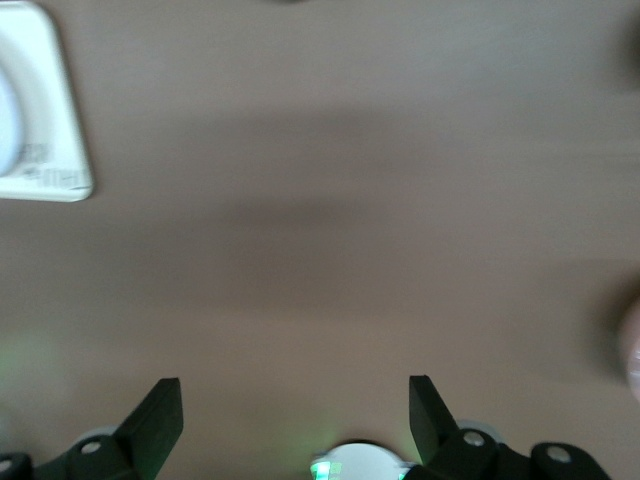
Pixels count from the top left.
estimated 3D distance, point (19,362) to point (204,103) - 69.1 cm
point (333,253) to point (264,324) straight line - 17.6 cm
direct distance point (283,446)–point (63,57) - 72.7 cm
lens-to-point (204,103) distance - 50.9 cm
